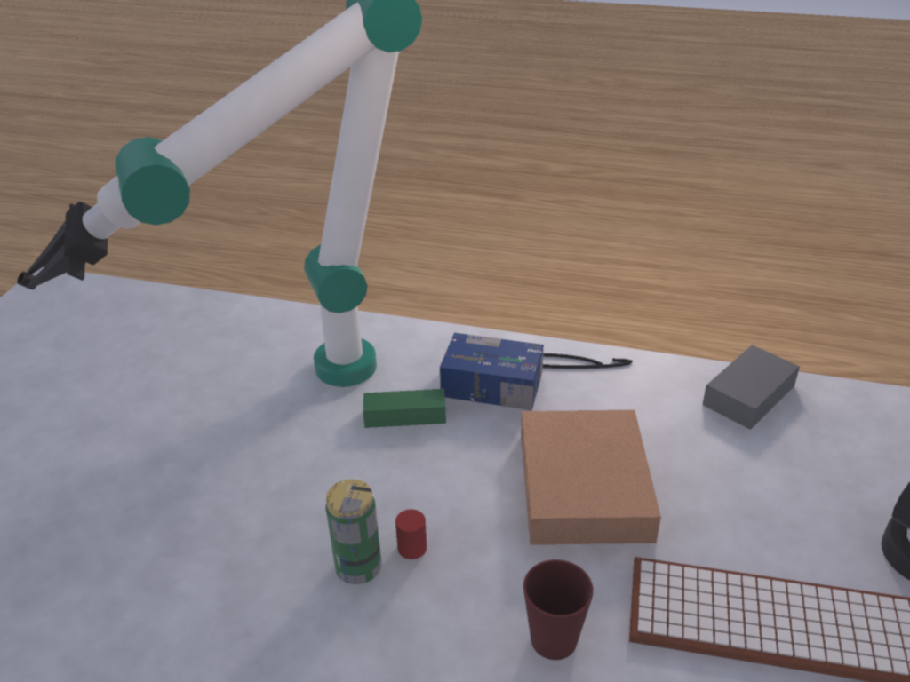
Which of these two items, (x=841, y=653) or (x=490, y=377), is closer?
(x=841, y=653)

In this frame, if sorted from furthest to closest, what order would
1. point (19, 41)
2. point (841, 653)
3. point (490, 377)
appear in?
point (19, 41), point (490, 377), point (841, 653)

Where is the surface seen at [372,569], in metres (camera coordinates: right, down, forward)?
(-0.111, 0.308, 1.189)

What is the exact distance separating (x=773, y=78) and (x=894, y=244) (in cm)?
156.0

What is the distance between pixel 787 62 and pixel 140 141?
4.082m

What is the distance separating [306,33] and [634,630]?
4514 mm

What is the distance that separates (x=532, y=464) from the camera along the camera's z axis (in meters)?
1.296

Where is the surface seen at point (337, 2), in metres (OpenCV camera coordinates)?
(-0.724, -2.084, 5.430)

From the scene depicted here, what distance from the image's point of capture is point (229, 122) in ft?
3.758

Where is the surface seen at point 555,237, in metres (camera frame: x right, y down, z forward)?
(0.358, -0.367, 3.132)

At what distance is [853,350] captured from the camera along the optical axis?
258.6cm

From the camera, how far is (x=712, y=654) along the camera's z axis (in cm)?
109.9

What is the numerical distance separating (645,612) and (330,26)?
881mm

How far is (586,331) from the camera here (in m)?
2.684

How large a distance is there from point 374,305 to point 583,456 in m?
1.602

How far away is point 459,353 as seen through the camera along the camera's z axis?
1.494m

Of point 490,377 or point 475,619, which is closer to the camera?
point 475,619

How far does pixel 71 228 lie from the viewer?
1.185 meters

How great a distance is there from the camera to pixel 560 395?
4.933ft

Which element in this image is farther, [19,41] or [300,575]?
[19,41]

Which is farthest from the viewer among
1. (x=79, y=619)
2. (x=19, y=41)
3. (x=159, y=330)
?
(x=19, y=41)

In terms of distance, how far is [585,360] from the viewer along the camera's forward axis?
5.160 ft

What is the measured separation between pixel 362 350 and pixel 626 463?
51.2cm
